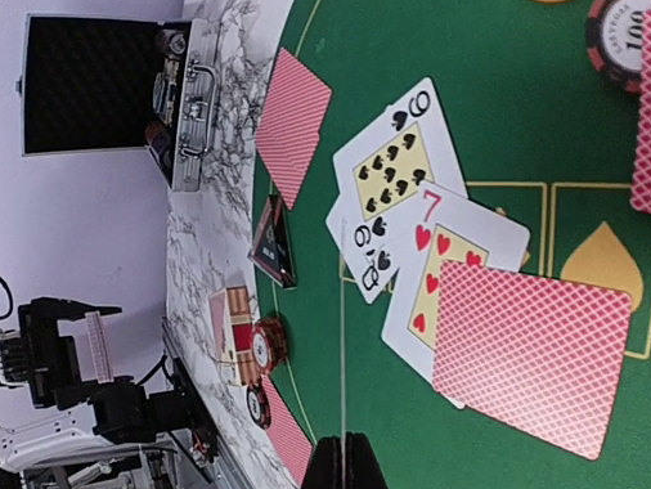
### Camera distance of point (230, 0)?
420 millimeters

### Camera distance of point (614, 169)?
122 millimeters

### Camera distance of point (44, 426)?
519 millimeters

### Camera distance of point (193, 277)?
569 millimeters

### Camera distance of point (12, 234)?
612 millimeters

### Camera distance of point (353, 250)?
250 millimeters

### What's the camera depth reading for point (596, 463)?
127 millimeters

